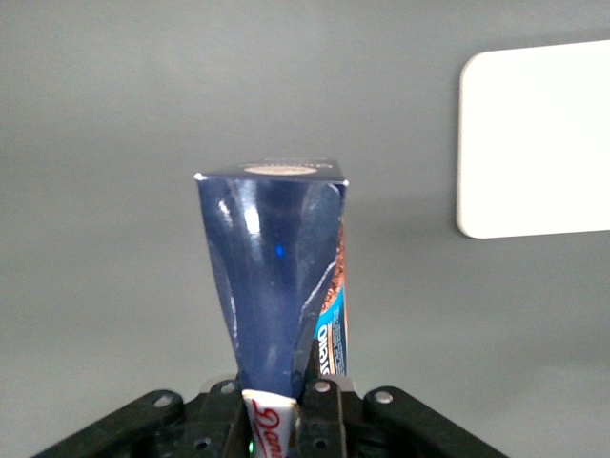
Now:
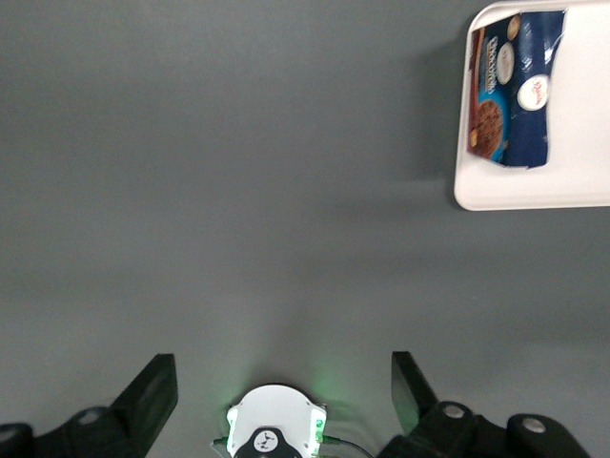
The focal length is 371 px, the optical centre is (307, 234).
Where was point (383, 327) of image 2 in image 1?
[398, 353]
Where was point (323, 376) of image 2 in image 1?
hidden
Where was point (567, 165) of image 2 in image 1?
[564, 193]
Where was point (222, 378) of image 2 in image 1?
hidden
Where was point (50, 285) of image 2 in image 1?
[76, 322]
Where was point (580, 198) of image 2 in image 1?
[580, 223]
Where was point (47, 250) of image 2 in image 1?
[75, 288]
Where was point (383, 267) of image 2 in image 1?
[396, 295]
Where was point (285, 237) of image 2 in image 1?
hidden
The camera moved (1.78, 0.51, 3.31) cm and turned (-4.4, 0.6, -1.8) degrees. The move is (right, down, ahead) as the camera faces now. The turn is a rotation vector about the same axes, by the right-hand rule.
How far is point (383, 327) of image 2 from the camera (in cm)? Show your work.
Match in image 1: (398, 353)
Lens distortion: small
With the camera's turn undone = (398, 353) rotated by (4.4, -0.6, 1.8) degrees = (389, 325)
Disparity in x = 389 - 383 = 6 px, too small to triangulate
Depth ~ 63.6 cm
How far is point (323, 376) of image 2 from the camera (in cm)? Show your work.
Match in image 1: hidden, so can't triangulate
Depth ~ 68.1 cm
